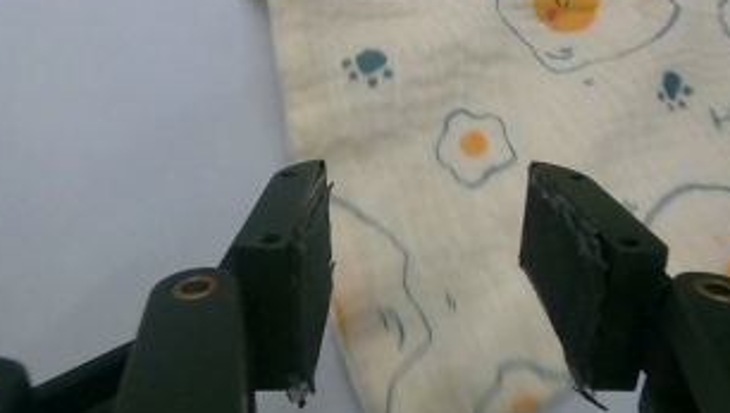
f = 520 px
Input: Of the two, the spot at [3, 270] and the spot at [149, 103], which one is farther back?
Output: The spot at [149, 103]
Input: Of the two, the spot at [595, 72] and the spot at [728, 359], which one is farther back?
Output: The spot at [595, 72]
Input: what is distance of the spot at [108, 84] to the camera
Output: 18.6 centimeters
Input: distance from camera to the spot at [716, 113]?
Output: 19.1 centimeters
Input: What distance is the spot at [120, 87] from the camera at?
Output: 18.6 centimeters
